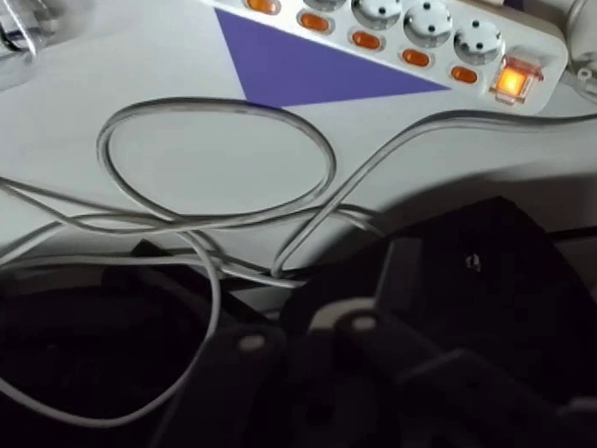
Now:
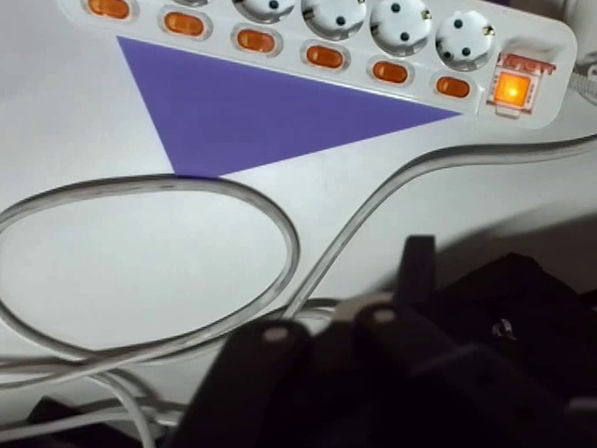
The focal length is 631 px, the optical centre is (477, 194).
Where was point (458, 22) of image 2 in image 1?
[475, 23]
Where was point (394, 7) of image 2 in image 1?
[425, 5]
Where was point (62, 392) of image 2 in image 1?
[156, 238]
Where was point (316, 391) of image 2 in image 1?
on the gripper
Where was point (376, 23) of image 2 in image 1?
[409, 17]
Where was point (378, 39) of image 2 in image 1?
[410, 29]
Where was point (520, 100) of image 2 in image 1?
[517, 91]
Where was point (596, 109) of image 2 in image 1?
[582, 99]
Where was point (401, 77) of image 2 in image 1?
[424, 63]
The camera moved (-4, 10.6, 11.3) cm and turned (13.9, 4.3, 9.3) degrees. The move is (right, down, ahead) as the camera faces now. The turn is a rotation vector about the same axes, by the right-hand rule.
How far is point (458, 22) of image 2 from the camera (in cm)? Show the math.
Match in image 1: (475, 23)
Lens distortion: small
With the camera's turn undone = (475, 23) rotated by (-13.9, -4.3, -9.3) degrees = (414, 185)
Shift in y = 185 - 22 = 163 px
Pixels from centre = 185 - 194 = -9 px
Depth = (focal length · move down - pixels from centre · move ahead) / shift = (631 · 10.6 - (-9) · 11.3) / 163 = (6688.6 - (-101.7)) / 163 = 6790.3 / 163 = 41.7 cm
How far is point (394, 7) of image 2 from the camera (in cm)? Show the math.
Match in image 1: (425, 5)
Lens distortion: small
With the camera's turn undone = (425, 5) rotated by (-13.9, -4.3, -9.3) degrees = (363, 176)
Shift in y = 176 - 7 = 169 px
Pixels from centre = 176 - 194 = -18 px
Depth = (focal length · move down - pixels from centre · move ahead) / shift = (631 · 10.6 - (-18) · 11.3) / 169 = (6688.6 - (-203.4)) / 169 = 6892 / 169 = 40.8 cm
